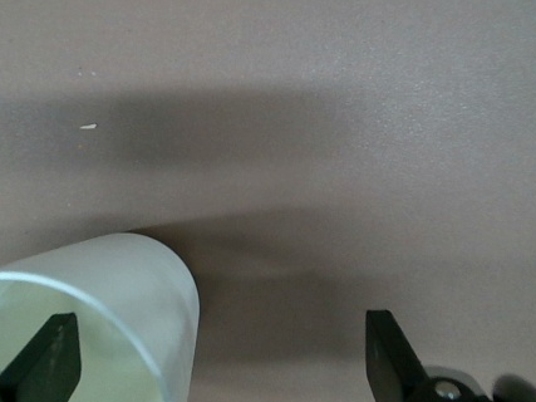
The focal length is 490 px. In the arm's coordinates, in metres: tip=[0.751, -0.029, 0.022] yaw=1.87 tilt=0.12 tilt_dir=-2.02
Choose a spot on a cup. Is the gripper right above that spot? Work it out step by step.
Cup: pixel (129, 290)
Where the gripper would land: (231, 293)
Offset right in the image ~ -0.020 m
Offset up in the image ~ 0.021 m
Image right, in the arm's axes = (cos(yaw), sin(yaw)) = (cos(1.87), sin(1.87)) = (-0.295, 0.956)
Image up, in the arm's axes = (-sin(yaw), cos(yaw)) = (-0.956, -0.295)
Move = offset right * image right + offset up * image up = -0.020 * (-0.295, 0.956) + 0.021 * (-0.956, -0.295) = (-0.014, -0.025) m
New position = tip + move = (0.751, -0.029) + (-0.014, -0.025) = (0.737, -0.054) m
Length of the move = sqrt((-0.014)**2 + (-0.025)**2) = 0.029 m
Lined up (within 0.02 m)? 0.029 >= 0.02, so no
